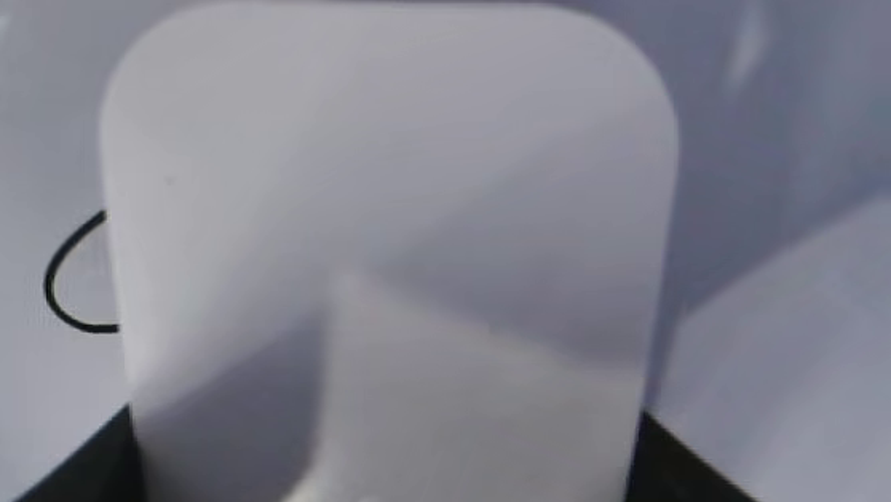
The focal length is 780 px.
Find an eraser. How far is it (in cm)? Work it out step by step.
Position in the image: (387, 317)
Opposite edges: (123, 342), (649, 342)
Span in pixels = 649 - 123 = 526 px
Physical span ≈ 6.1 cm
Depth = focal length * physical span / span in pixels = 780 * 6.1 / 526 = 9.0 cm
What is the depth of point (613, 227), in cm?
8.5
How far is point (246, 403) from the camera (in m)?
0.093
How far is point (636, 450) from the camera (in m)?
0.096
